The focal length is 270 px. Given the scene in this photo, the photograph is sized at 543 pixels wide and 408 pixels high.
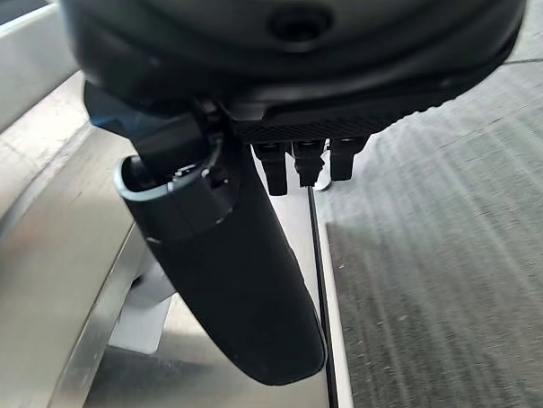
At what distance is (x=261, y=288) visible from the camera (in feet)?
0.318

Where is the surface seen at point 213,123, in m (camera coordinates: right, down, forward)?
(-0.014, -0.019, 0.066)

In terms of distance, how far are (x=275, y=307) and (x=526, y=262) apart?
1.922ft

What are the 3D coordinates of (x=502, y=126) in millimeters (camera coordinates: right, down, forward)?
(538, -181, 651)

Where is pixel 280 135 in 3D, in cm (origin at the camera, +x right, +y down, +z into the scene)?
(0.2, -1.9, 7.5)

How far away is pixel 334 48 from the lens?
4.9 cm

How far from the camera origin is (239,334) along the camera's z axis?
0.340 ft

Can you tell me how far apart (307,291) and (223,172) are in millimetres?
74

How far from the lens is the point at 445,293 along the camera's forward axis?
0.530 metres

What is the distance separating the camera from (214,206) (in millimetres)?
71

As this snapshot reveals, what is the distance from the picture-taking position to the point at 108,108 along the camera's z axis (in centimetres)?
6.2

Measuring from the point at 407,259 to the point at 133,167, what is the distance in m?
0.663

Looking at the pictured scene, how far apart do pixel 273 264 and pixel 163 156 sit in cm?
5.2

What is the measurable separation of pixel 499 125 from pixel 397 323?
522 mm

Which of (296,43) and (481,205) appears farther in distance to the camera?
(481,205)

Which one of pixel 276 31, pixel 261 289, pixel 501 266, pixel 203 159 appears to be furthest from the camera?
pixel 501 266

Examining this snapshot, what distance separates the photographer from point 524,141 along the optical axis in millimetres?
601

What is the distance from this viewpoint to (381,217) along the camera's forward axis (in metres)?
0.731

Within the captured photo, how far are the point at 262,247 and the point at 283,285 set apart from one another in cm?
2.1

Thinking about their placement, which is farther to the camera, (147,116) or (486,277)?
(486,277)

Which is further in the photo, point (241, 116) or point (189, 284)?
point (189, 284)

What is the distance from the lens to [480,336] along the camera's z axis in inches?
18.05

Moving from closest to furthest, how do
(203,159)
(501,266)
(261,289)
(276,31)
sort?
(276,31) < (203,159) < (261,289) < (501,266)
